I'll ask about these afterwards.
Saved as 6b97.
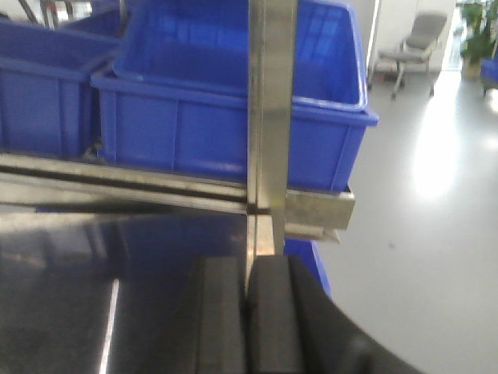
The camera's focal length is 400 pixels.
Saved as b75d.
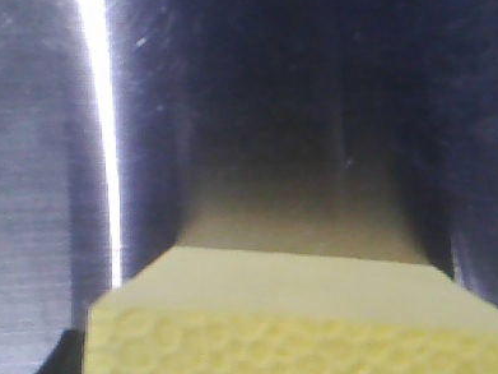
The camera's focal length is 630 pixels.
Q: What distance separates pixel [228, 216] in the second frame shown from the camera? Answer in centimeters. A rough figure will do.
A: 14cm.
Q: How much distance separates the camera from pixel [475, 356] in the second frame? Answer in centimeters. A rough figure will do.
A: 8cm.
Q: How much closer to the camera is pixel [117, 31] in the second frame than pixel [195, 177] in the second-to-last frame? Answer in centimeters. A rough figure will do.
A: 53cm.
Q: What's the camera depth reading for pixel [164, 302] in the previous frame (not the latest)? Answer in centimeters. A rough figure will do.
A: 46cm.
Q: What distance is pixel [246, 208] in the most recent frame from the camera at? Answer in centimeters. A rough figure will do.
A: 14cm.
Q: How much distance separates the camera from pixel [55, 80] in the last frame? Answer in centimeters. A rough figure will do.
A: 14cm.
